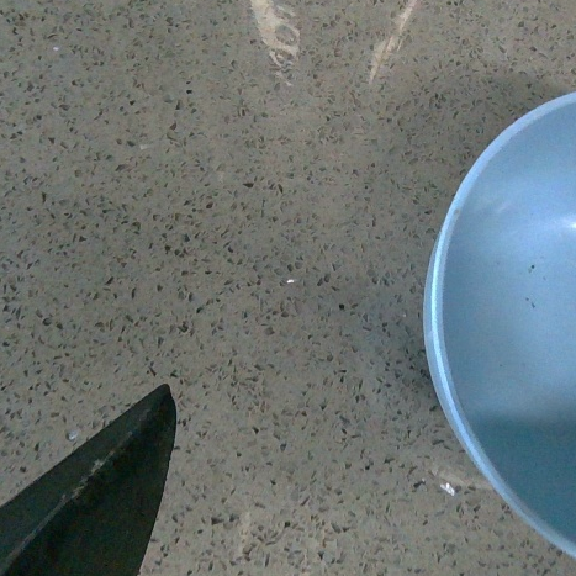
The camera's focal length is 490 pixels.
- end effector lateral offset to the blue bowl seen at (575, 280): right 8.4 centimetres
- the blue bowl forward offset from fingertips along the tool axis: 8.6 centimetres
